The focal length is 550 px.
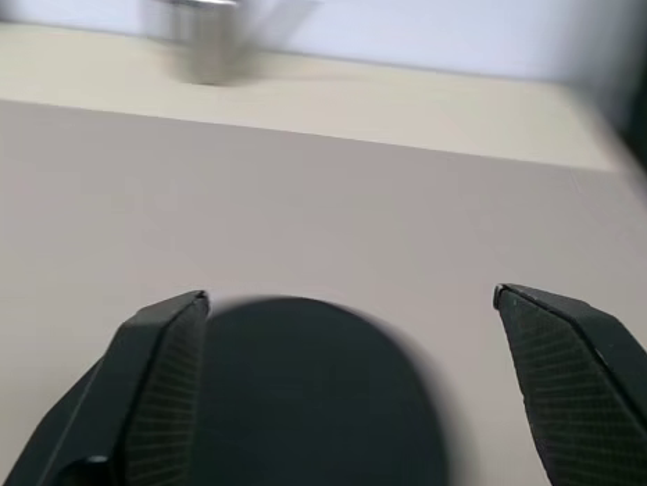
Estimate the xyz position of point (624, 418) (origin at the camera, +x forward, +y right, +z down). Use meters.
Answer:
(0.067, 0.036, 0.021)

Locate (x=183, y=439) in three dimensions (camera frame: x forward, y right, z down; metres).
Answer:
(0.081, -0.021, 0.030)

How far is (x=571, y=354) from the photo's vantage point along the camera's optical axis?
3.11 inches

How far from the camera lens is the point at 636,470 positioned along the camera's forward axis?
6.4cm

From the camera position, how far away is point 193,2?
559 mm

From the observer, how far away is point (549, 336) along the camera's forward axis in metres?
0.087

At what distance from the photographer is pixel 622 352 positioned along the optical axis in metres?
0.074

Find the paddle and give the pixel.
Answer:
(317, 414)

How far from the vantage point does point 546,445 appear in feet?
0.286

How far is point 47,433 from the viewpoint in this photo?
6.1 centimetres

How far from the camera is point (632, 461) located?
6.5 centimetres
